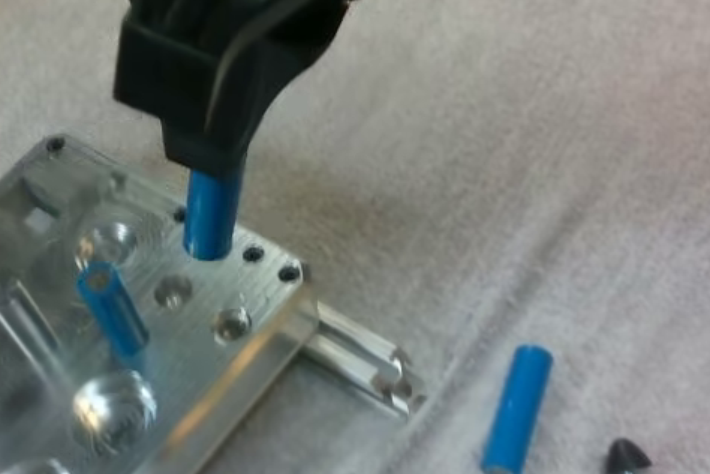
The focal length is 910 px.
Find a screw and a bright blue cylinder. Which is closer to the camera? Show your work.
Screw: at (625, 461), depth ≈ 39.7 cm
Bright blue cylinder: at (213, 197), depth ≈ 29.9 cm
Compare the depths: 29.9 < 39.7
Answer: bright blue cylinder
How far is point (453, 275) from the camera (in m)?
0.48
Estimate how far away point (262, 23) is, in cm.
19.7
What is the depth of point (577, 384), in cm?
43.5
